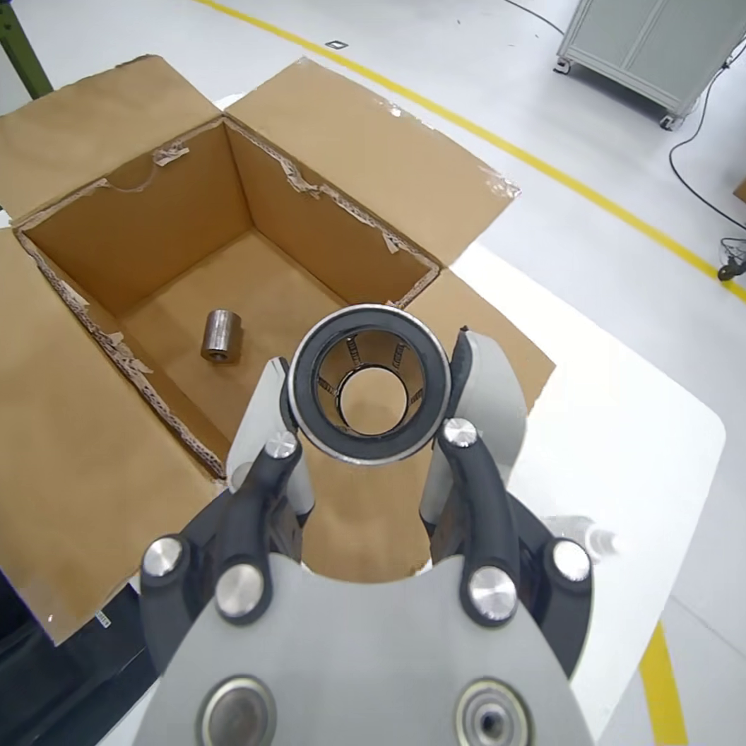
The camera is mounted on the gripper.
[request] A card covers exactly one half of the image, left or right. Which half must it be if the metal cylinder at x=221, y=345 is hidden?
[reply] left
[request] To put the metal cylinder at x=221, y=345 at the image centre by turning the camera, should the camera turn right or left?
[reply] left
